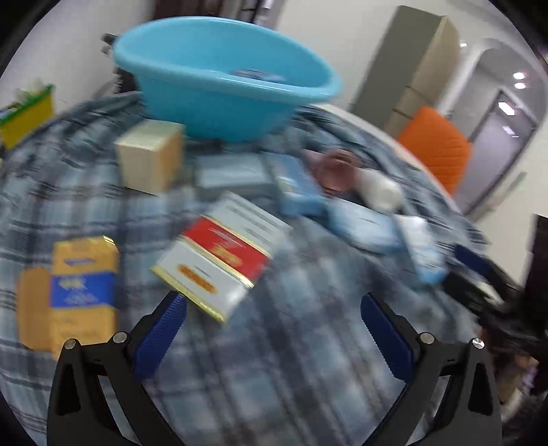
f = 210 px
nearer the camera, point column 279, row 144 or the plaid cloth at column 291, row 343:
plaid cloth at column 291, row 343
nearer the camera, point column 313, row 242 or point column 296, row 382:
point column 296, row 382
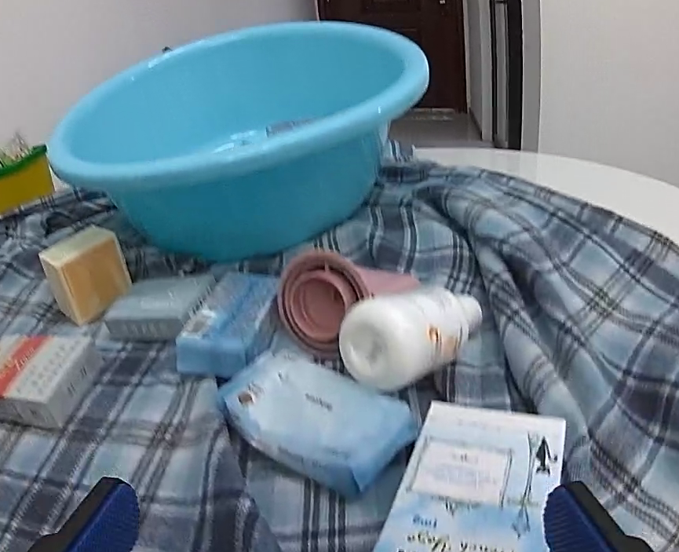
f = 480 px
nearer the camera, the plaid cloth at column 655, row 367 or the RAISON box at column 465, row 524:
RAISON box
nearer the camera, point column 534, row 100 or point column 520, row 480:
point column 520, row 480
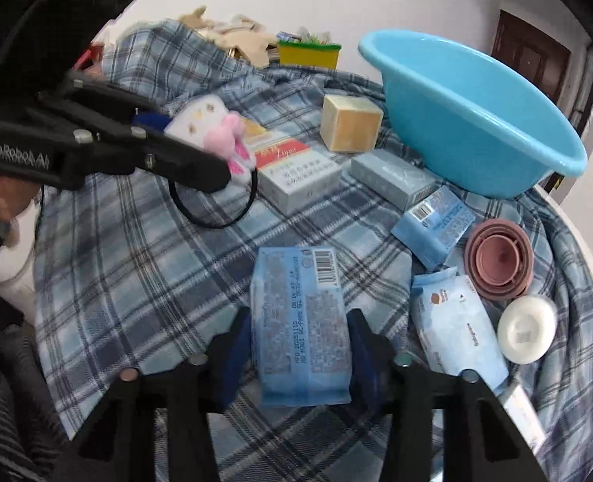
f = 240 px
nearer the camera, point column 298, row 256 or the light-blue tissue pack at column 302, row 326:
light-blue tissue pack at column 302, row 326
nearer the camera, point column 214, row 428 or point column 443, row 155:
point column 214, row 428
